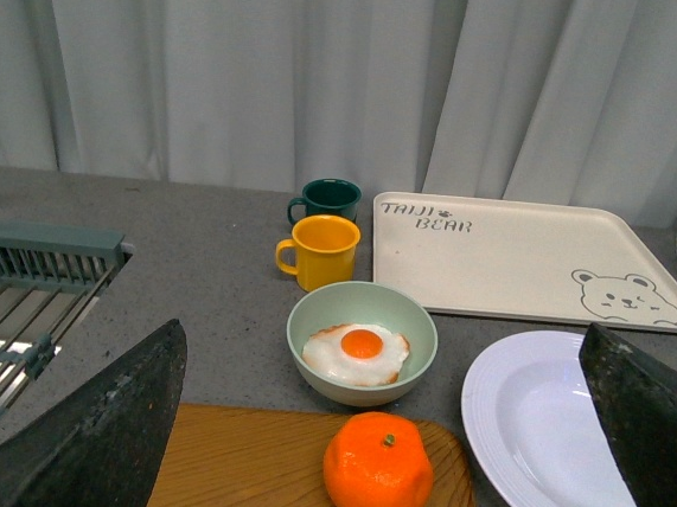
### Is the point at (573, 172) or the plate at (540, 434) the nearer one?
The plate at (540, 434) is closer to the camera.

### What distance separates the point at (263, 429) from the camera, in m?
About 0.382 m.

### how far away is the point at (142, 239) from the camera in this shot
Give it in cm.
Roughly 63.2 cm from the viewpoint.

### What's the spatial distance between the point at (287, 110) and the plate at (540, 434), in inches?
About 20.6 in apart.

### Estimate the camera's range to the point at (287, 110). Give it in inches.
27.1 in, roughly.

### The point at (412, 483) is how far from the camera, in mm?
It's about 301 mm away.

